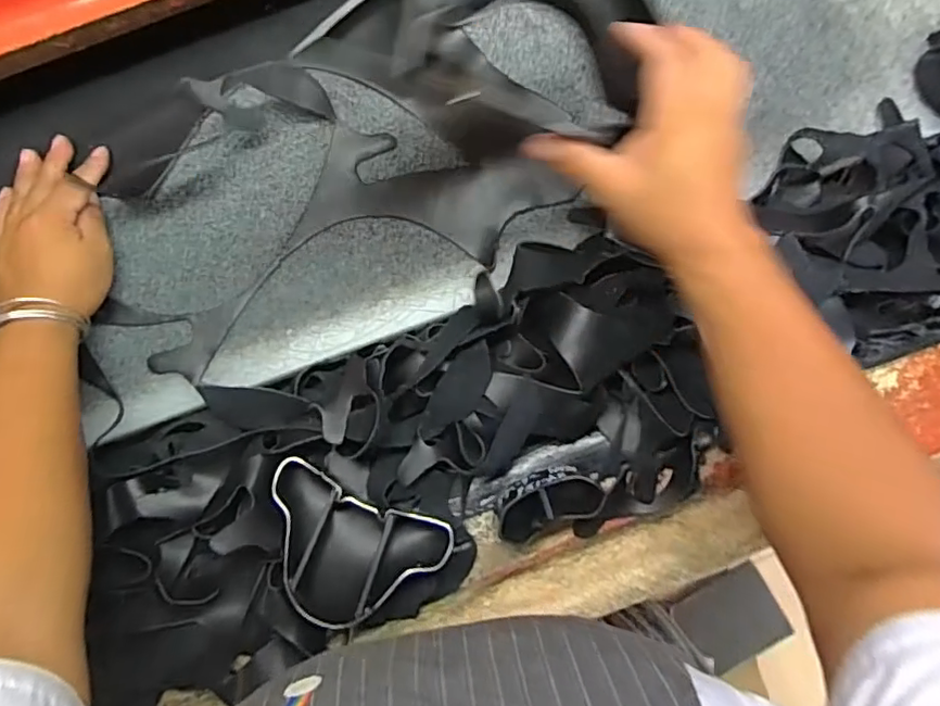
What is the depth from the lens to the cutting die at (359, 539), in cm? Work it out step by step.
Edge pixels: (272, 477), (450, 556)
Physical span across the line of sight ≈ 13.5 cm
Span in pixels = sqrt((450 - 272)^2 + (556 - 477)^2) = 195 px
Focal length ≈ 620 px
Depth = focal length * physical span / span in pixels = 620 * 13.5 / 195 = 42.9 cm
